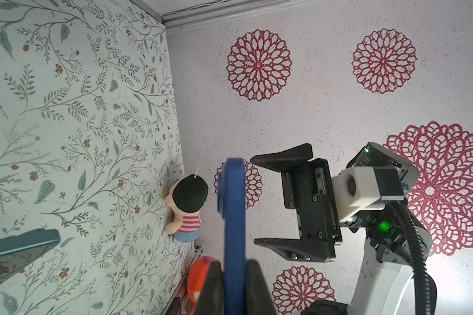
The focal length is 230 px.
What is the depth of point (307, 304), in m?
0.806
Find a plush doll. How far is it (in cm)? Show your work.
Pixel: (187, 195)
Edge pixels: (165, 203), (198, 210)
Size in pixels = √((198 − 165)² + (210 − 203)²) = 34 px
Actual size ≈ 9.0 cm
Depth = focal length × actual size / size in pixels = 230 × 9.0 / 34 = 60.9 cm
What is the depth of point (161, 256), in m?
0.581
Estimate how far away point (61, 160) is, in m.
0.346
